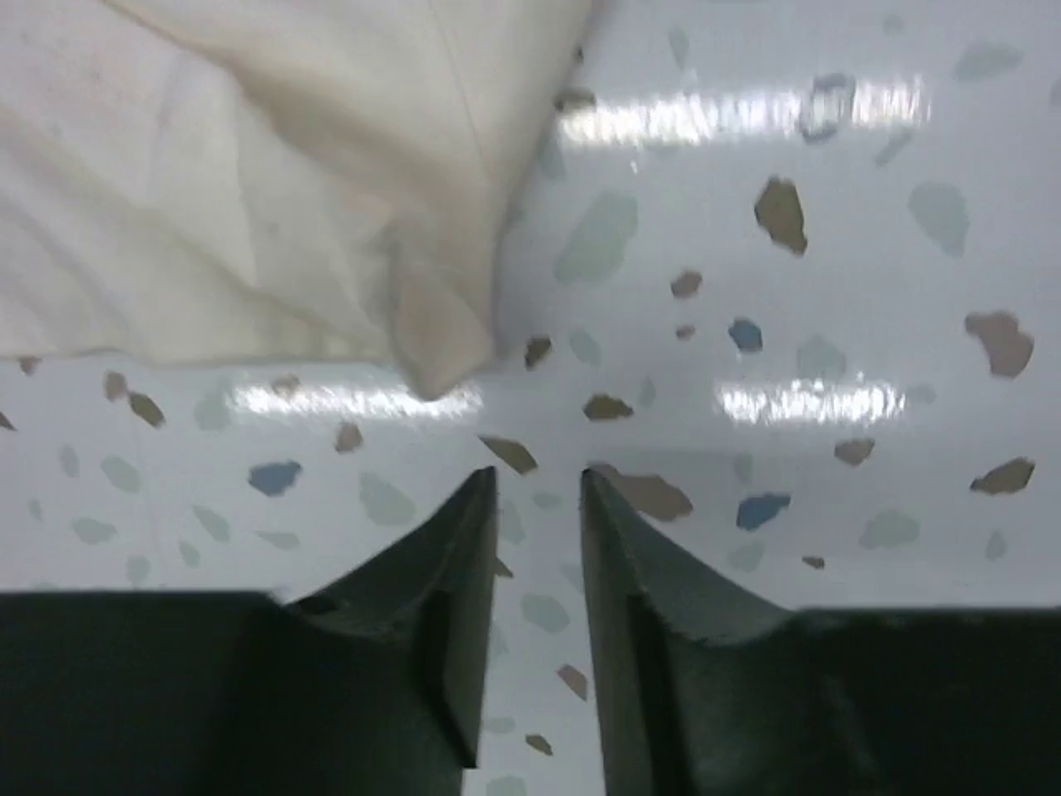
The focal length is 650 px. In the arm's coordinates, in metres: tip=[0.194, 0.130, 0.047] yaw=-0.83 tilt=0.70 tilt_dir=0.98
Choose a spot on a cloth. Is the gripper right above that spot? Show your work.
Cloth: at (241, 181)
Spot straight below the gripper: (566, 444)
Gap right in the picture ~ -0.069 m
Gap up in the picture ~ 0.068 m
Picture right, in the arm's axes = (cos(yaw), sin(yaw)) = (cos(-0.83), sin(-0.83)) = (0.675, -0.738)
Picture up, in the arm's axes = (-sin(yaw), cos(yaw)) = (0.738, 0.675)
Move = gap right * picture right + gap up * picture up = -0.069 * (0.675, -0.738) + 0.068 * (0.738, 0.675) = (0.004, 0.097) m
Target = tip + move = (0.194, 0.130) + (0.004, 0.097) = (0.198, 0.227) m
Distance to move = sqrt(0.004**2 + 0.097**2) = 0.097 m
Lined up (within 0.02 m)? 0.097 >= 0.02, so no
